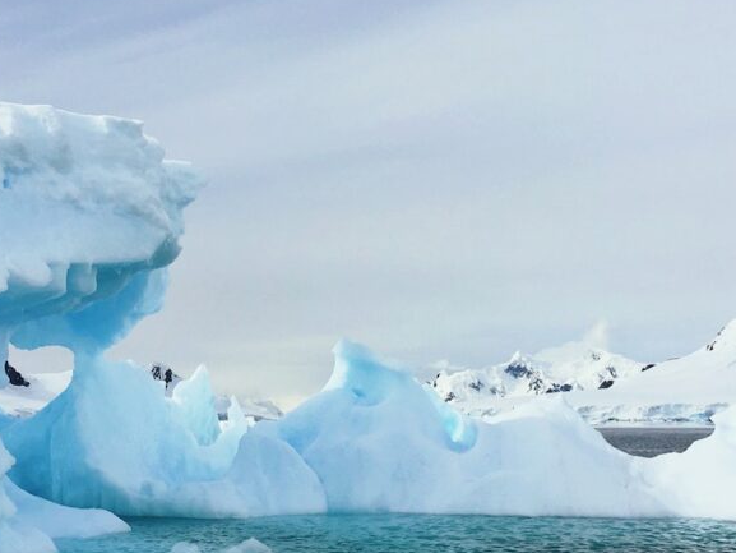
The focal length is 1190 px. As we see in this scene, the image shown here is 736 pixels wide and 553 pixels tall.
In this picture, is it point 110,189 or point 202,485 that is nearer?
point 110,189

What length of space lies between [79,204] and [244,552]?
7146mm

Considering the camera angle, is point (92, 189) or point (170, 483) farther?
point (170, 483)

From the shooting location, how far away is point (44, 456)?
2707 centimetres

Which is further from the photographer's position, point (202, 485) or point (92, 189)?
point (202, 485)

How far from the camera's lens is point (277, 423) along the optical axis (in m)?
30.4

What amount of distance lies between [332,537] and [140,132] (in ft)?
29.6

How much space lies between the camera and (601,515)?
28968 millimetres

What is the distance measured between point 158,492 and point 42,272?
7.86m

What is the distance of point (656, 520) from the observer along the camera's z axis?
93.6ft

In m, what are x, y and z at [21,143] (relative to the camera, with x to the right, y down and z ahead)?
(-6.26, -2.39, 21.08)

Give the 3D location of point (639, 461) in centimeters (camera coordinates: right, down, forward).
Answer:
(693, 473, 3079)

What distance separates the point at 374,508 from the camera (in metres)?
28.9

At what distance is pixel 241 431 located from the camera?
33181mm

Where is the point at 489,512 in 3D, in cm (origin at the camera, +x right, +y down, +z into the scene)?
(290, 569, 2881)

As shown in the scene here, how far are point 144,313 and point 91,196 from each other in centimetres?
674

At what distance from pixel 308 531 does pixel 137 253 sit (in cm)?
690

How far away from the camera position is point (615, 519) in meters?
28.6

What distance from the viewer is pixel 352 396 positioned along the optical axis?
104ft

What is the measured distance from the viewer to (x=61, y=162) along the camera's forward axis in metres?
21.8

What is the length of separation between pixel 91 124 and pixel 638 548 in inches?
527
